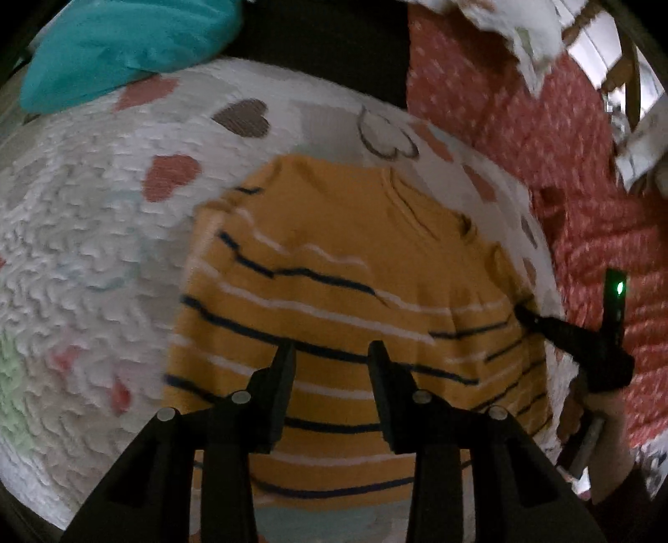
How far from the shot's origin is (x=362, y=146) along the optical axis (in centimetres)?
29.8

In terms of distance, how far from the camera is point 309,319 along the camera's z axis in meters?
0.177

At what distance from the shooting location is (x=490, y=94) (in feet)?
1.148

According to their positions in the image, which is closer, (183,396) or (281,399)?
(281,399)

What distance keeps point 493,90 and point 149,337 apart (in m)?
0.655

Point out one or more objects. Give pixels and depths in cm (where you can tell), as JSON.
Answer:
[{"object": "small yellow sweater", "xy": [334, 272], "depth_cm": 19.9}, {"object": "red spotted blanket", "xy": [542, 146]}, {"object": "dark cloth", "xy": [326, 42]}, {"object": "teal garment", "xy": [125, 45]}]

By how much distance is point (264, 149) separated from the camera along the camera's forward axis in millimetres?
239

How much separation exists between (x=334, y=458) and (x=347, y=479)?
2.1 centimetres

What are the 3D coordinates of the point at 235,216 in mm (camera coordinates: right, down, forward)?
(-73, -48, 183)

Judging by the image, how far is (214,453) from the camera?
53mm

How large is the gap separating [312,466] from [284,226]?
179mm

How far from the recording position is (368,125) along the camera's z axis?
0.333m

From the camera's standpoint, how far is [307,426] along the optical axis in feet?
0.492

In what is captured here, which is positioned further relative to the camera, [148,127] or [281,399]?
[148,127]

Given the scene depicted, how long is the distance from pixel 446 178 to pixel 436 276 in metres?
0.204

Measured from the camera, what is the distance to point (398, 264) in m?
0.229

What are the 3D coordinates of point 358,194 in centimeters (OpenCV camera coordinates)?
(2.6, -8.3, 24.0)

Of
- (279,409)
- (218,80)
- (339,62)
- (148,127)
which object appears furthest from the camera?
(339,62)
